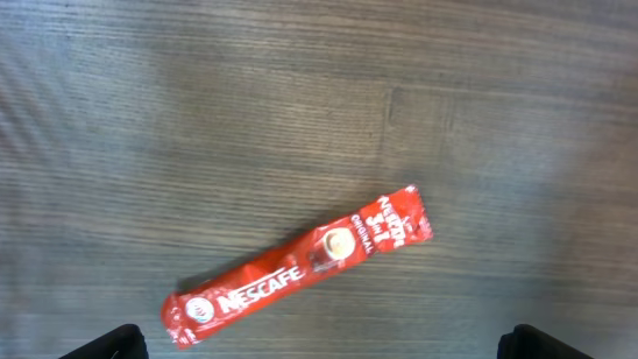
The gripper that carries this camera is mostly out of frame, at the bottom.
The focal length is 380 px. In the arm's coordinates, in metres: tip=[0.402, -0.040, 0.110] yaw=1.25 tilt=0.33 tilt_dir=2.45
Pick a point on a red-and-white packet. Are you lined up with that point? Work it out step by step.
Red-and-white packet: pixel (389, 225)
Spot straight below the gripper: (301, 244)
Offset right in the image: about 0.047 m
Offset up in the image: about 0.009 m
Image right, in the arm's axes = (cos(yaw), sin(yaw)) = (cos(1.25), sin(1.25)) = (0.315, 0.949)
Image up, in the arm's axes = (-sin(yaw), cos(yaw)) = (-0.949, 0.315)
Move = offset right * image right + offset up * image up = 0.047 * (0.315, 0.949) + 0.009 * (-0.949, 0.315) = (0.006, 0.047) m
New position = tip + move = (0.402, -0.040) + (0.006, 0.047) = (0.408, 0.007) m
Length of the move = sqrt(0.006^2 + 0.047^2) = 0.047 m
Lined up (within 0.02 m)? 0.047 >= 0.02, so no
